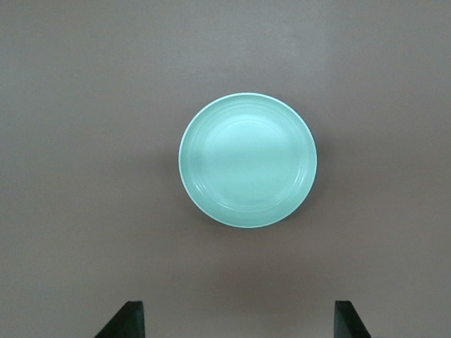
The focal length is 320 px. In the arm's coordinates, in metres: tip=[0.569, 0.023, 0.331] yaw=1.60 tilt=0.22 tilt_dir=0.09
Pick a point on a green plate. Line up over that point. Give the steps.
Green plate: at (247, 153)
Spot straight below the gripper: (250, 159)
Error right in the picture ≈ -0.004 m
Error up in the picture ≈ 0.010 m
Picture right, in the arm's axes = (cos(yaw), sin(yaw)) = (cos(1.60), sin(1.60)) = (-0.029, 1.000)
Picture up, in the arm's axes = (-sin(yaw), cos(yaw)) = (-1.000, -0.029)
Move = error right × picture right + error up × picture up = -0.004 × (-0.029, 1.000) + 0.010 × (-1.000, -0.029) = (-0.010, -0.004) m
Goal = tip + move = (0.569, 0.023) + (-0.010, -0.004) = (0.559, 0.019) m
Distance to move = √((-0.010)² + (-0.004)²) = 0.011 m
Lined up before the move (within 0.02 m)? 0.011 < 0.02, so yes
